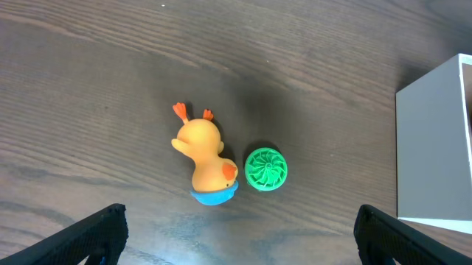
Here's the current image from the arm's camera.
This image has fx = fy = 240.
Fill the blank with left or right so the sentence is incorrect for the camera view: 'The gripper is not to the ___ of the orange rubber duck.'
Right
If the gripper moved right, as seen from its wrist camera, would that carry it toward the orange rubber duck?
No
